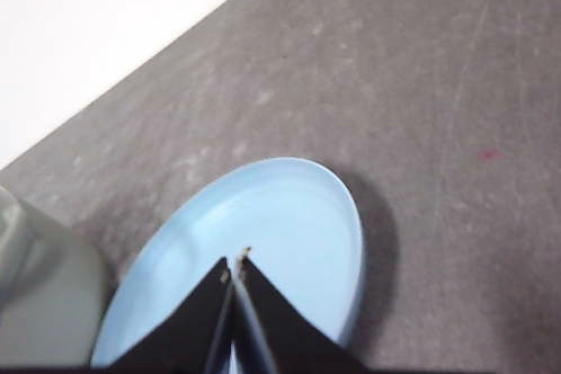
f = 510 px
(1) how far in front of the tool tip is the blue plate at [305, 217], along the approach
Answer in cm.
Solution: Looks like 17 centimetres.
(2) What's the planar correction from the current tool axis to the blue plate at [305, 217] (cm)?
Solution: You'd move 5 centimetres to the right and 7 centimetres down.
